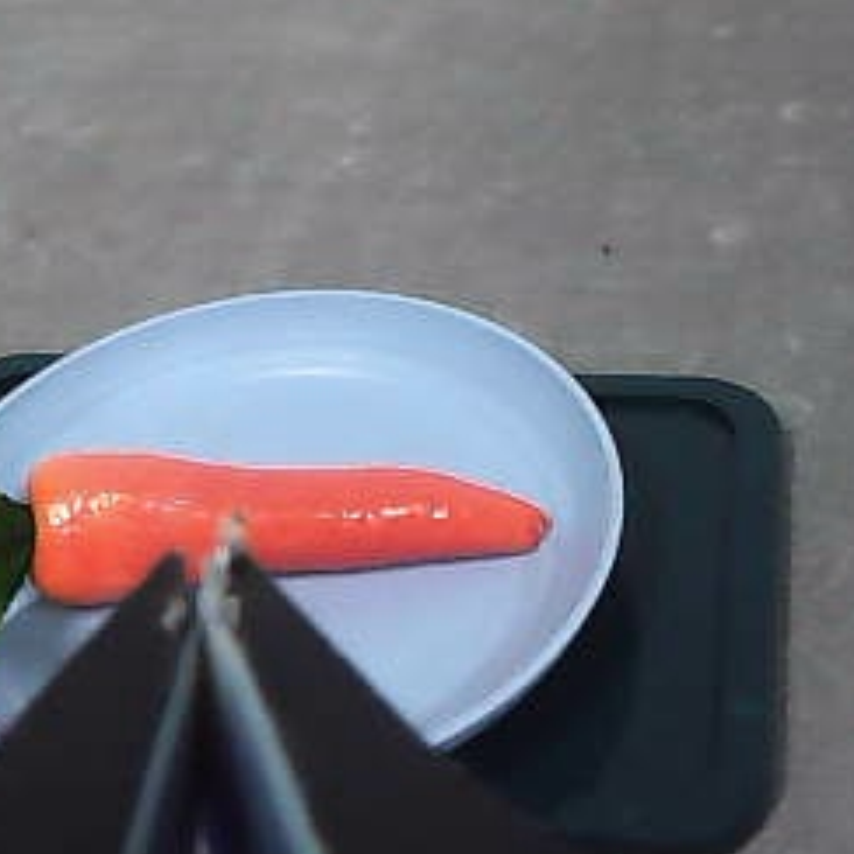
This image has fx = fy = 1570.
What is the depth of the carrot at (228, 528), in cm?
40.9
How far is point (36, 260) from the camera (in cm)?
58.8
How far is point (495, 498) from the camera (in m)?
0.41
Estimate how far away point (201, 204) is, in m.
0.60
